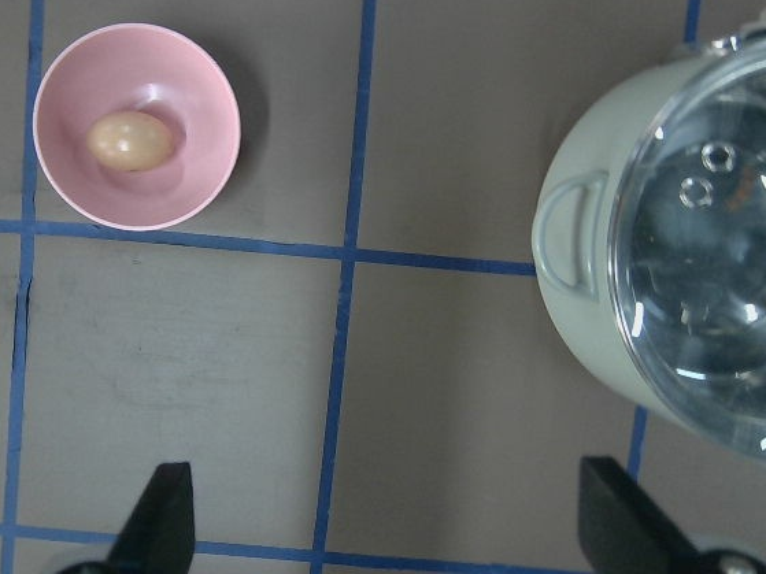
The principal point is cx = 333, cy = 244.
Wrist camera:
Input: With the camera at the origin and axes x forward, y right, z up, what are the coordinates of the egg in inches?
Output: [17.1, -5.5, 2.8]
